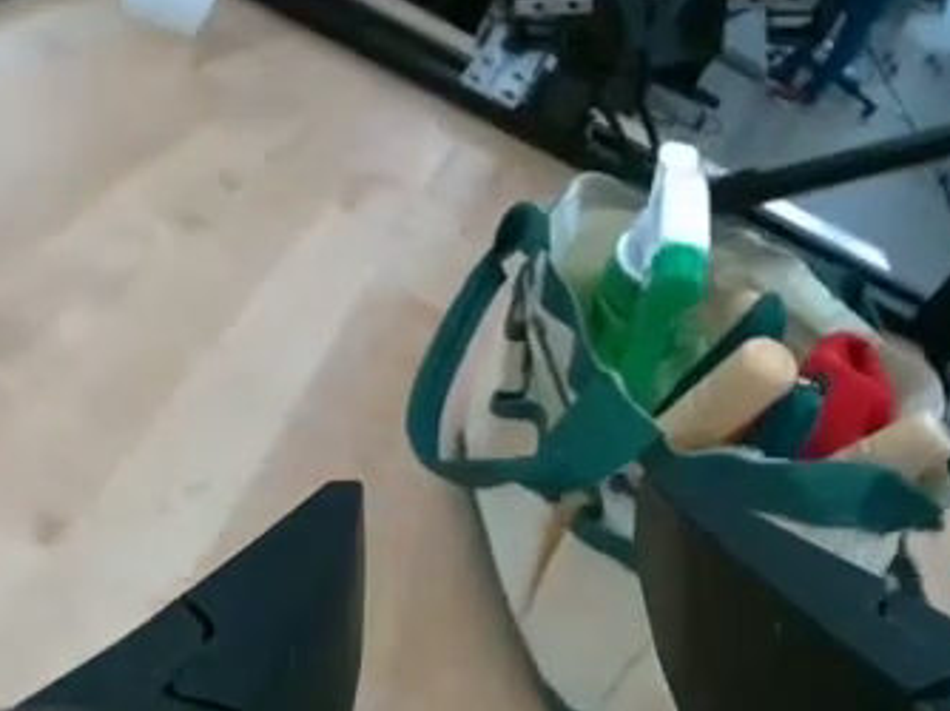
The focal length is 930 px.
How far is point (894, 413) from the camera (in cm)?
32.9
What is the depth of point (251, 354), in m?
0.429
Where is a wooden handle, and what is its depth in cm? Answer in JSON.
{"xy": [752, 379], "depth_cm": 24.5}
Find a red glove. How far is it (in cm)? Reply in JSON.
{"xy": [840, 365], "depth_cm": 33.8}
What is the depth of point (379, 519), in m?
0.384
